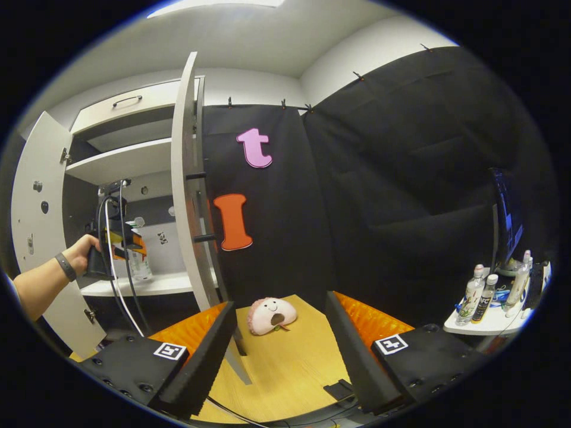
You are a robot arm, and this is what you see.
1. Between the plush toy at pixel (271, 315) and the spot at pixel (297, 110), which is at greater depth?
the spot at pixel (297, 110)
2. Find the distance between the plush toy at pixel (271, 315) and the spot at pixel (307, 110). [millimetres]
1469 mm
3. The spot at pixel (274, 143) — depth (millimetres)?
1086 mm
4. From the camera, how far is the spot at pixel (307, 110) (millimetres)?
1207 mm
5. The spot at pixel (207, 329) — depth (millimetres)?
92 mm
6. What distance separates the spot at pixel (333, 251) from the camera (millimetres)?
1103 mm
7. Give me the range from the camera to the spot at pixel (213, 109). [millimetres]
975 mm
